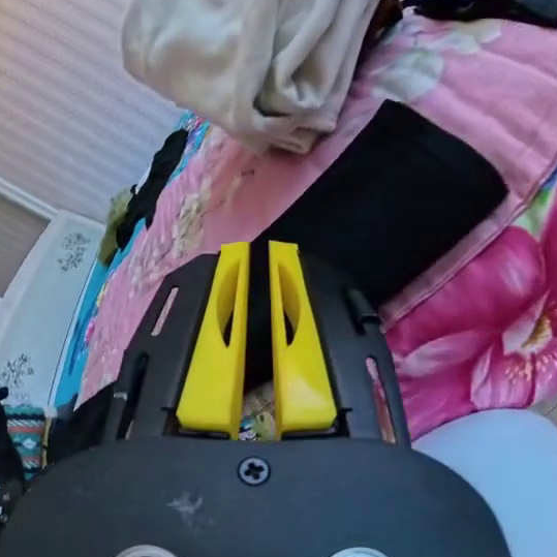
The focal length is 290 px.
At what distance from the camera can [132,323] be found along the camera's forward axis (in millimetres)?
504

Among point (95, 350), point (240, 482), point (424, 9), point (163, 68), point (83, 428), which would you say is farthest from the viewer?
point (95, 350)

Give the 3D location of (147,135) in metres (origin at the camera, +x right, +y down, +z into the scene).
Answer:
(-0.755, -0.810, 1.423)

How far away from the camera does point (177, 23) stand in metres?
0.213

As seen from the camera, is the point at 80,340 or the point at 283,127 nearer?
the point at 283,127

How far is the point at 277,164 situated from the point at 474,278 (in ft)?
0.768

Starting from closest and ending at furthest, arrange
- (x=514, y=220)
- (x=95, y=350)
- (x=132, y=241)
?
(x=514, y=220)
(x=95, y=350)
(x=132, y=241)

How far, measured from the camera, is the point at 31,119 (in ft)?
3.703

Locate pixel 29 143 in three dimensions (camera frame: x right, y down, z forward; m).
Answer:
(-1.507, -0.778, 1.212)

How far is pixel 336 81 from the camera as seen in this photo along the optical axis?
8.73 inches

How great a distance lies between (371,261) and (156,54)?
0.305 metres

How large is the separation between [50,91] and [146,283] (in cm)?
153.2

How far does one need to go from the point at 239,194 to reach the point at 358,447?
1.094 ft

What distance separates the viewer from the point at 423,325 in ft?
0.505

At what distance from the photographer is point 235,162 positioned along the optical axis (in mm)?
405

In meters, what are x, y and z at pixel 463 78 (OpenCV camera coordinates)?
(0.136, -0.136, 0.150)

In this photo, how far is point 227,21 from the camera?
200 mm

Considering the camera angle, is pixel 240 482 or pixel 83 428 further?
pixel 83 428

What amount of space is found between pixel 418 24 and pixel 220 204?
330mm

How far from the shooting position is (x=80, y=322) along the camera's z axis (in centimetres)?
119.4

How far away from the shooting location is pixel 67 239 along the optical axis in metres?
1.459

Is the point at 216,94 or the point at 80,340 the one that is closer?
the point at 216,94

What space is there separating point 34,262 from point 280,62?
170.3 centimetres
